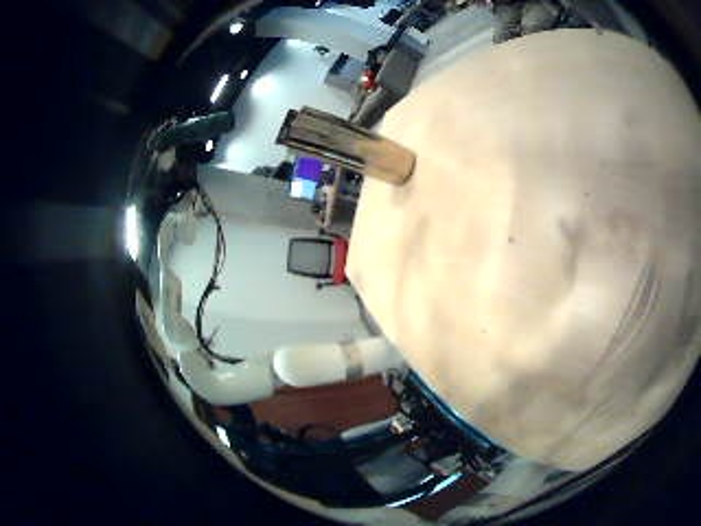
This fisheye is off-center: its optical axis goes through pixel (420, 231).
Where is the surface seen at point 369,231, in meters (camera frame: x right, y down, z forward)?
(-0.174, -0.001, 0.535)

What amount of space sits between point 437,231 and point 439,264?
0.060 metres

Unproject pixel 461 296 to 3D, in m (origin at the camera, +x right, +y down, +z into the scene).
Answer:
(0.061, 0.099, 0.237)

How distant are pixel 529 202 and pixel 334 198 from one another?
1.305 m

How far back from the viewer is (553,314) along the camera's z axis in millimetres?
137

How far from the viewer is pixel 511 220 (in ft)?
0.647

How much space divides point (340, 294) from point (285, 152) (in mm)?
3347

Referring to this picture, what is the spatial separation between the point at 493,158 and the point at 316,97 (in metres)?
4.678

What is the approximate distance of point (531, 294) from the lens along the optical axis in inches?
6.39

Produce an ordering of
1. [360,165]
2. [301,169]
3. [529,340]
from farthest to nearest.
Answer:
1. [301,169]
2. [360,165]
3. [529,340]

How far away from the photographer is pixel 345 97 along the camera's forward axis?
3.095 m

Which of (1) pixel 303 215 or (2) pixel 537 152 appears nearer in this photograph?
(2) pixel 537 152

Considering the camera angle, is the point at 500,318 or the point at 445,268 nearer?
the point at 500,318

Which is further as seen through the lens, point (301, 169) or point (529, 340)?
point (301, 169)

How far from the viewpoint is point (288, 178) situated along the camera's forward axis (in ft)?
8.283

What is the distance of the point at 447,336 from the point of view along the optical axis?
9.39 inches

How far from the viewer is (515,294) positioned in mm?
177

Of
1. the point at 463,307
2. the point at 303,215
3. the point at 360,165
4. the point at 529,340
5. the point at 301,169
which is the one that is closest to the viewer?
the point at 529,340

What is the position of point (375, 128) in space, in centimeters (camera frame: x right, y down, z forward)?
(-91.6, -208.9, 291.5)

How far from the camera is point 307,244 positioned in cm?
165.7

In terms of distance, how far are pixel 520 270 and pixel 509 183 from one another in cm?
11.8

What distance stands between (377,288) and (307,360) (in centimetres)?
25.5

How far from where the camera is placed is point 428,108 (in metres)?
0.390
